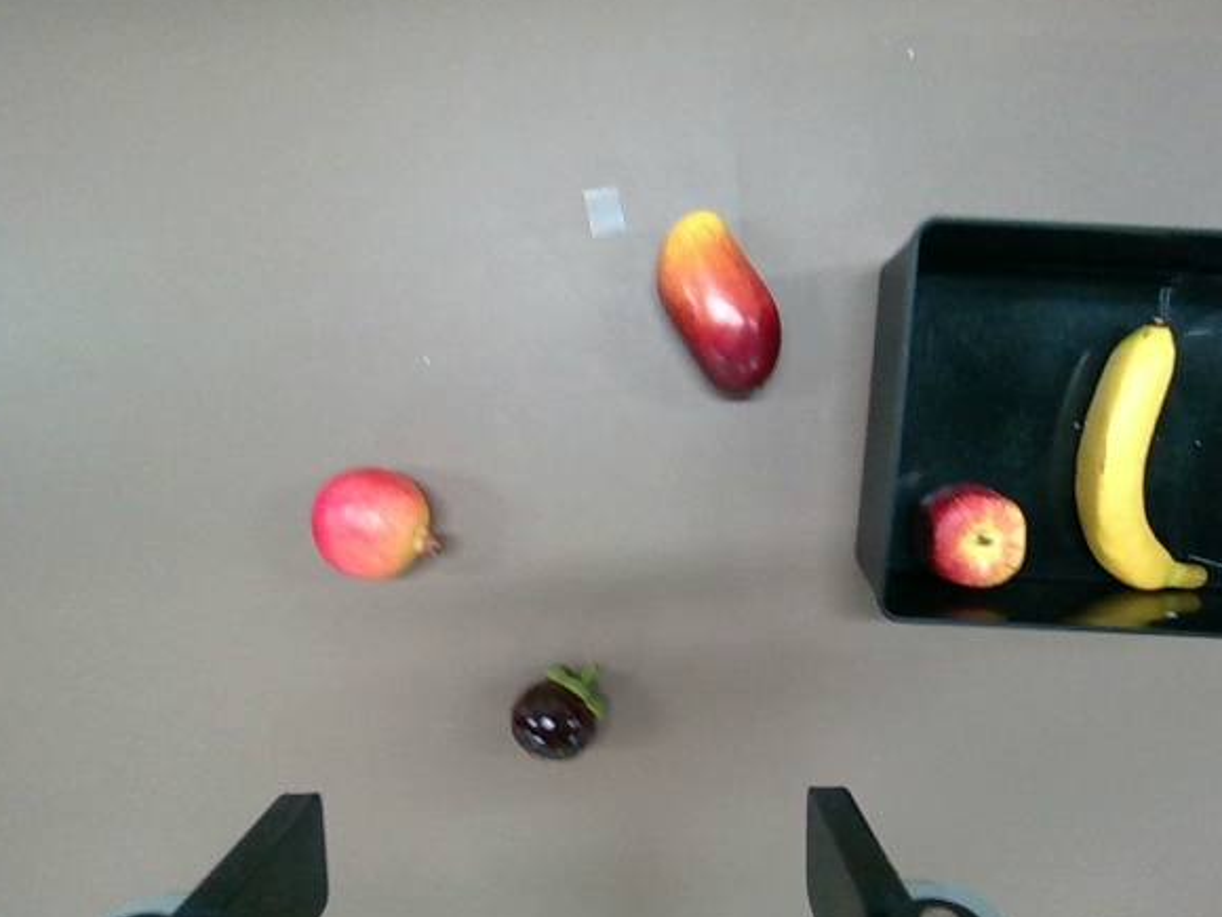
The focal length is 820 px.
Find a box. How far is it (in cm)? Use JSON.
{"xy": [1001, 313], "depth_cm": 56.6}
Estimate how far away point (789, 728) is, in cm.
61.7
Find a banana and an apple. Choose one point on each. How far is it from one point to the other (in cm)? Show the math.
Banana: pixel (1128, 397), depth ≈ 54.2 cm
Apple: pixel (968, 523), depth ≈ 52.3 cm
Gap across the image ≈ 14.4 cm
Depth gap = 54.2 − 52.3 = 1.9 cm
Total distance = √(gap across the image² + depth gap²) = √(14.4² + 1.9²) = 14.5 cm
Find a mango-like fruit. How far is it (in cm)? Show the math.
Pixel: (715, 296)
Opposite edges: (672, 226), (764, 379)
Apparent size = √((764 − 672)² + (379 − 226)²) = 179 px
Physical size ≈ 11.6 cm
Distance from the camera = focal length × physical size ÷ apparent size = 820 × 11.6 ÷ 179 = 53.1 cm
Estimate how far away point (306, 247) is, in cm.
57.1
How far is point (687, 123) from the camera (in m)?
0.551
